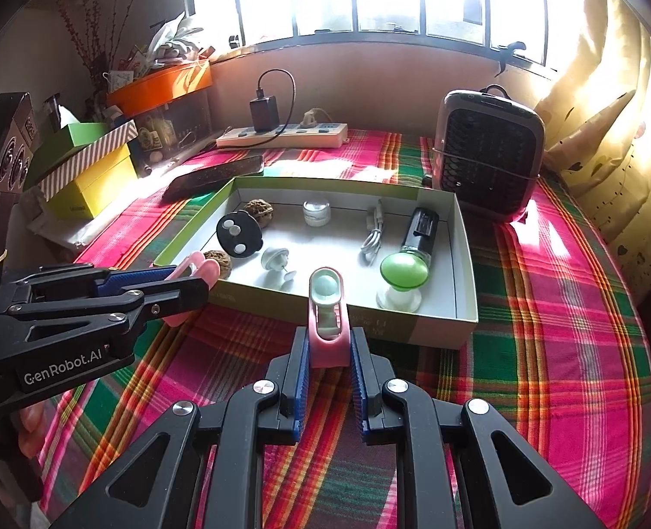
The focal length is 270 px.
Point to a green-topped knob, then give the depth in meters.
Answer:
[404, 272], 0.165 meters

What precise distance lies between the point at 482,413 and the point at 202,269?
146 mm

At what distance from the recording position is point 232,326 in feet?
0.60

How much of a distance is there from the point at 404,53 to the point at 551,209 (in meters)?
0.40

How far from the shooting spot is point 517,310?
0.558ft

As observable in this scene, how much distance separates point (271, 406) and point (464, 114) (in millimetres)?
269

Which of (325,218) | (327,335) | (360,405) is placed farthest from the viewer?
(325,218)

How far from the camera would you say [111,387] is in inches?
5.63

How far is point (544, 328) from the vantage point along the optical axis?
153mm

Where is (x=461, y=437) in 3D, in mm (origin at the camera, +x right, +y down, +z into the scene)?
(41, 52, 60)

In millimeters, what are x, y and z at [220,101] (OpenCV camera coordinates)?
(-274, -428, 565)

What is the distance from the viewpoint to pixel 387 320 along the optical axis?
0.485ft

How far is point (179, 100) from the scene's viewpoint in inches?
18.01

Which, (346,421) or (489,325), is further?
(489,325)

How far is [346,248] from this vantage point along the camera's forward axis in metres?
0.23

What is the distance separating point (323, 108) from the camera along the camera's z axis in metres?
0.52

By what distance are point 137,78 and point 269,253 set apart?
1.810 ft

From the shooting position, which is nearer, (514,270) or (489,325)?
(489,325)
